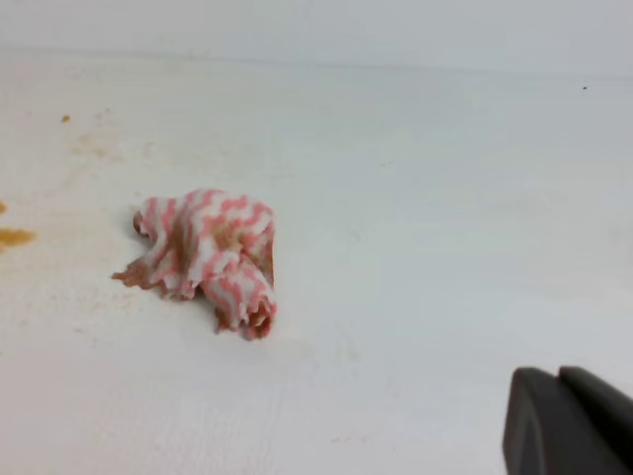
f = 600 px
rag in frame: yes
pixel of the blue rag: not in frame
